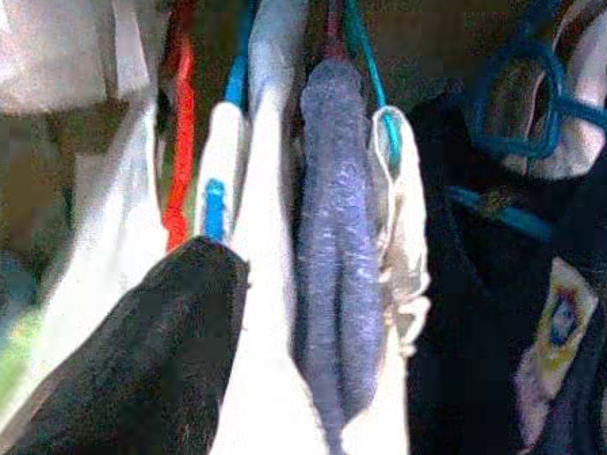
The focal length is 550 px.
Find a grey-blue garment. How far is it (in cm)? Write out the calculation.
Pixel: (338, 290)
Edge pixels: (295, 279), (378, 280)
Span in pixels = √((378 - 295)² + (280 - 279)²) = 83 px
Physical span ≈ 2.8 cm
Distance from the camera = focal length × physical span / span in pixels = 550 × 2.8 / 83 = 18.6 cm
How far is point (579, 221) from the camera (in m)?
0.285
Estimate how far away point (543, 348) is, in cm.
28.3
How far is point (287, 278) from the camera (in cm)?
18.6
